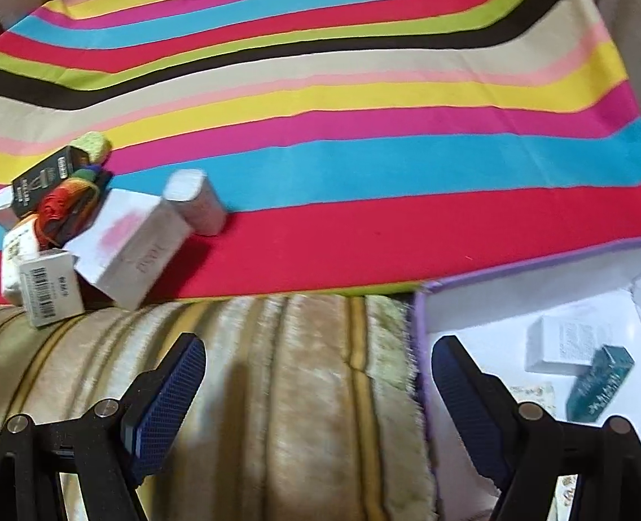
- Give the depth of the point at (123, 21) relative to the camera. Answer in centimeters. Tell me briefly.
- Around 42.7 cm.
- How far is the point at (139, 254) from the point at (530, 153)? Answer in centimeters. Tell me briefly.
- About 30.2 cm apart.
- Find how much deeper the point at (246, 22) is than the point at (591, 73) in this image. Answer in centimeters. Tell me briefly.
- Close to 17.6 cm.
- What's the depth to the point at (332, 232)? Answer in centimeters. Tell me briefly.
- The camera is 22.4 cm from the point at (332, 232).
